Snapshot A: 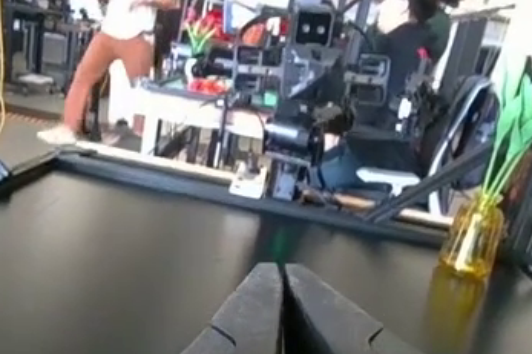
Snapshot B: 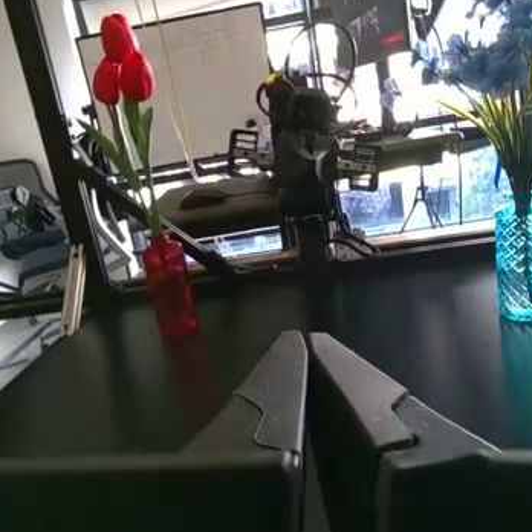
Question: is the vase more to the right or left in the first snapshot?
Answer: right

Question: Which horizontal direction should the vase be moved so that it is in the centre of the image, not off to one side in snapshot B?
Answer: right

